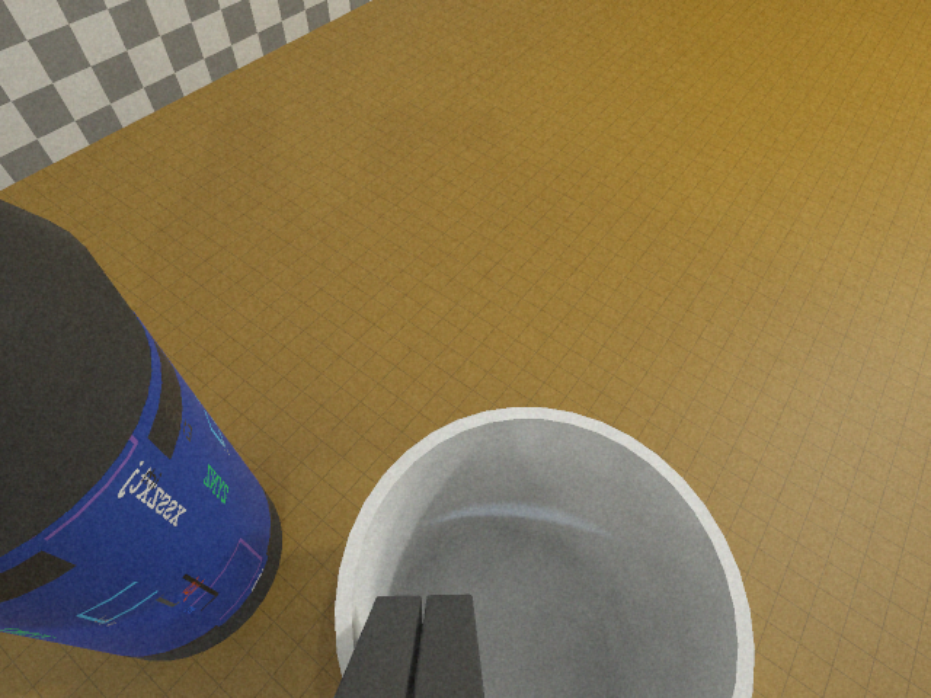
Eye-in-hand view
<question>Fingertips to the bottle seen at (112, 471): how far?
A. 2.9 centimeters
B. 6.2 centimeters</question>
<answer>B</answer>
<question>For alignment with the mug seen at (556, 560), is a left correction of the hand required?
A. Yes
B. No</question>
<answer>B</answer>
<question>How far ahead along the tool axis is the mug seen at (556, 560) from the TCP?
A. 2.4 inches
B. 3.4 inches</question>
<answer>B</answer>
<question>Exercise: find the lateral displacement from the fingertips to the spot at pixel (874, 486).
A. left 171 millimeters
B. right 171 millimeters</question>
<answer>B</answer>
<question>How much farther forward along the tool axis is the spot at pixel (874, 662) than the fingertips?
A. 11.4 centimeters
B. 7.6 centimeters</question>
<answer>B</answer>
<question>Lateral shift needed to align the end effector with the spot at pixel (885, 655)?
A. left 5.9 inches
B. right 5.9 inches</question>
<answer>B</answer>
